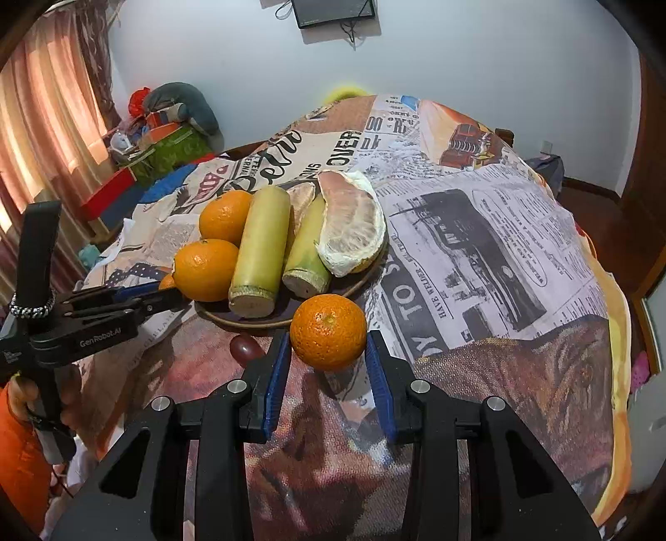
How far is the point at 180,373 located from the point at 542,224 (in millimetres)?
380

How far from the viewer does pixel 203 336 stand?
0.616 feet

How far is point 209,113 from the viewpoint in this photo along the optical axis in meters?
1.276

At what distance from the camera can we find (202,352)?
0.176 m

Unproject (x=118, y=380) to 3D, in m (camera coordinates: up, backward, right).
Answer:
(-0.093, -0.159, -0.185)

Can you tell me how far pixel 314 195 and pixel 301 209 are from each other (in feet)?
0.059

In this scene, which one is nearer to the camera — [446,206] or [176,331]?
[176,331]

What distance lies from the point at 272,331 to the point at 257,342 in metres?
0.018

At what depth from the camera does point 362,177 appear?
9.19 inches

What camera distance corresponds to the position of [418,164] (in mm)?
339

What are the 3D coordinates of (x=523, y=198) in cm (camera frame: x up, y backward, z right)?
(9.4, -23.3, 23.8)

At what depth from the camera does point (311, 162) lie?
1.419 feet

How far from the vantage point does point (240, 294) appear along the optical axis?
165 millimetres

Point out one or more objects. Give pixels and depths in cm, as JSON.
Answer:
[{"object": "peeled pomelo wedge", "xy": [354, 225], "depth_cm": 19.1}]

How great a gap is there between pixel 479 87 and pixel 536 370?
4.911 feet

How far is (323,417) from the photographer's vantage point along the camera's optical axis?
0.431 feet

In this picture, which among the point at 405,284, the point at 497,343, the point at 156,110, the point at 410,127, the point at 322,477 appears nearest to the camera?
the point at 322,477

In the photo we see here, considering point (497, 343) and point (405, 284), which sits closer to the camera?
point (497, 343)
